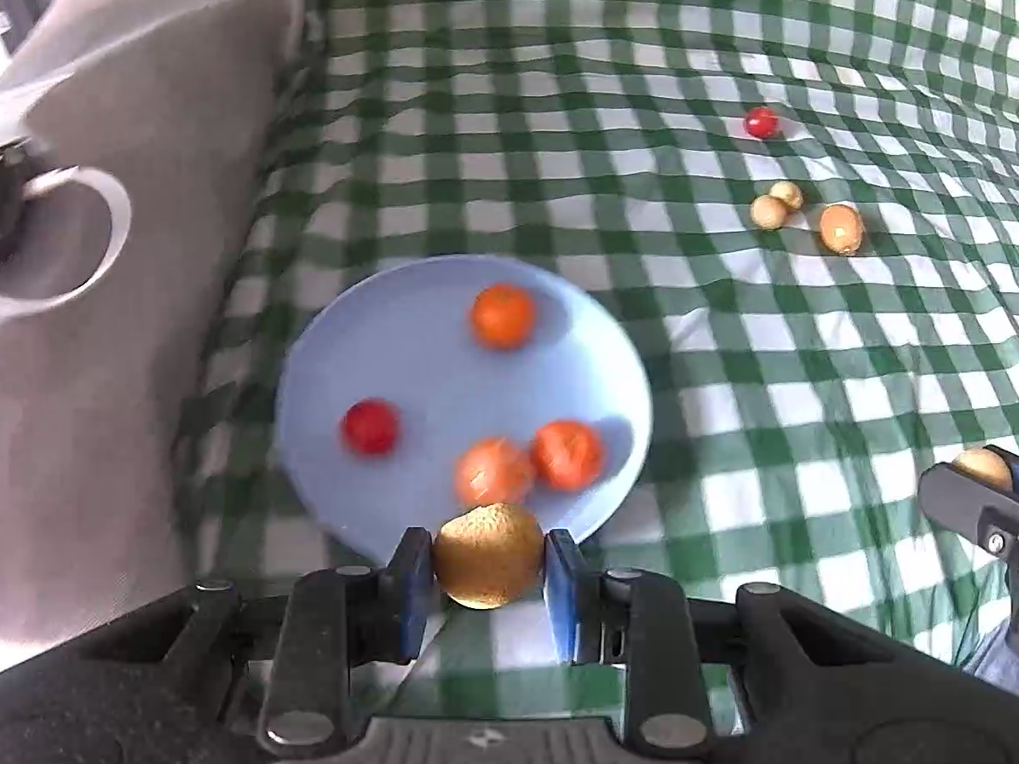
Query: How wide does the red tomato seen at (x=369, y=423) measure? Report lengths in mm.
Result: 30 mm.
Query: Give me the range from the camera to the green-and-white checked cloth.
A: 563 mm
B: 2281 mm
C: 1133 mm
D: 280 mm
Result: A
